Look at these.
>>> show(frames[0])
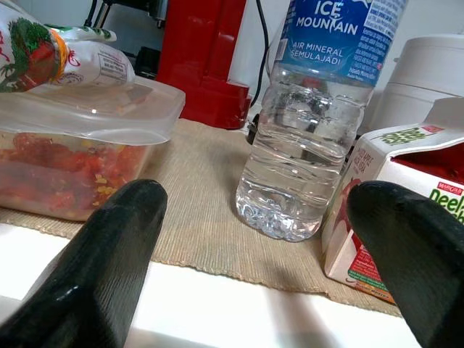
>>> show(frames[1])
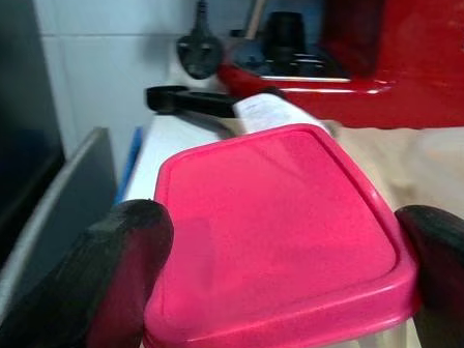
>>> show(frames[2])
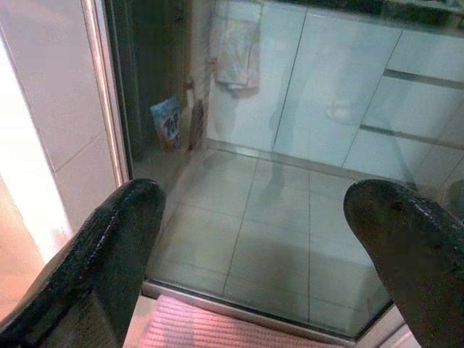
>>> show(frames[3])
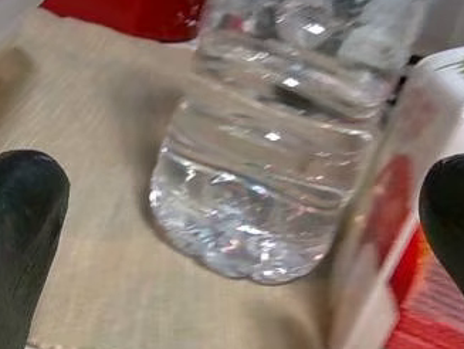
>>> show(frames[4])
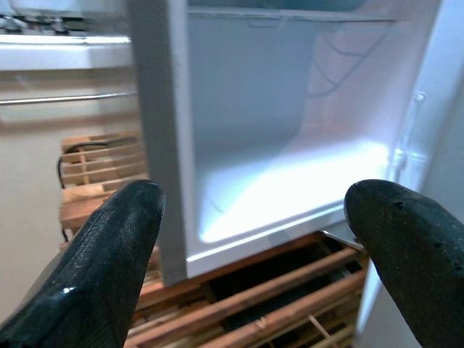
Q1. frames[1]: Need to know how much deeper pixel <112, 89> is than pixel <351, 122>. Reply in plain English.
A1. About 179 mm further away.

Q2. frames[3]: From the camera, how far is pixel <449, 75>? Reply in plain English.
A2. Maybe 140 mm.

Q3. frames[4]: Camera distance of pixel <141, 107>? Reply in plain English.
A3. It's about 197 mm away.

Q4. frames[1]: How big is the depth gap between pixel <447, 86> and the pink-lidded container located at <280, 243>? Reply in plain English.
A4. The gap is 259 mm.

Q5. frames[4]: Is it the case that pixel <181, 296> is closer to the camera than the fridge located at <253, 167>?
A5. yes

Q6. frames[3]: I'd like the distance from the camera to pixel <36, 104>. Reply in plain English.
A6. Its depth is about 224 mm.

